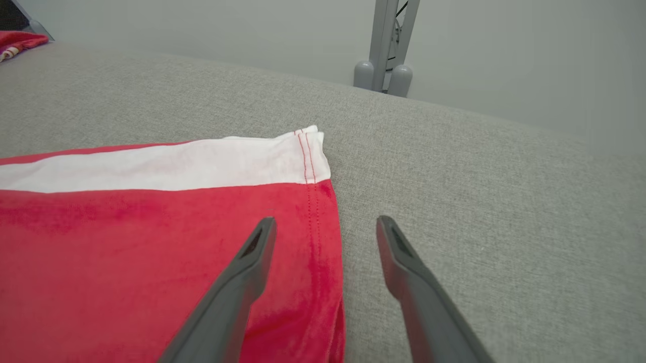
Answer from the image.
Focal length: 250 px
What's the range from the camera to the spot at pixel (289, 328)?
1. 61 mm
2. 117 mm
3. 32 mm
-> 2
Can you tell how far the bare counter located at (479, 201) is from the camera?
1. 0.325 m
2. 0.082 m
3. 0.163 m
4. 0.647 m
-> 3
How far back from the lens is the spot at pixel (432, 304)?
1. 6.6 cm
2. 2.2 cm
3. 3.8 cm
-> 1
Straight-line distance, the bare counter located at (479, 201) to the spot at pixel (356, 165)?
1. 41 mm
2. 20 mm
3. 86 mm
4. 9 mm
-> 3
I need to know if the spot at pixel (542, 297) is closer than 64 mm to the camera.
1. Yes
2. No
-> 2
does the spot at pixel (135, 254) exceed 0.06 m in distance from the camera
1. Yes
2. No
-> 1
